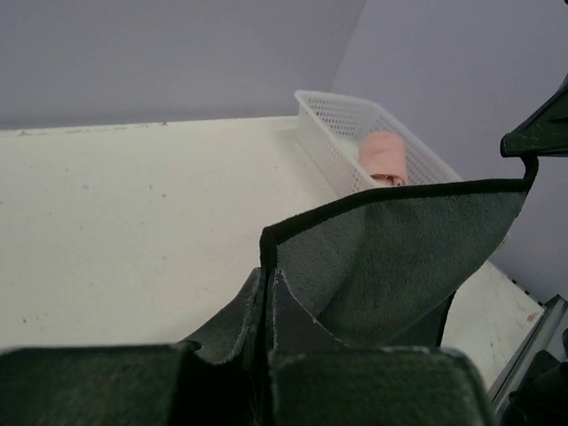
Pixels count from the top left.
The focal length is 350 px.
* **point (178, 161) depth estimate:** 61 centimetres.
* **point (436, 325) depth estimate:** 28 centimetres.
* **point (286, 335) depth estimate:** 8 centimetres.
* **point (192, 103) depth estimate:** 73 centimetres.
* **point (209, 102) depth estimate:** 75 centimetres.
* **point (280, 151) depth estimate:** 75 centimetres.
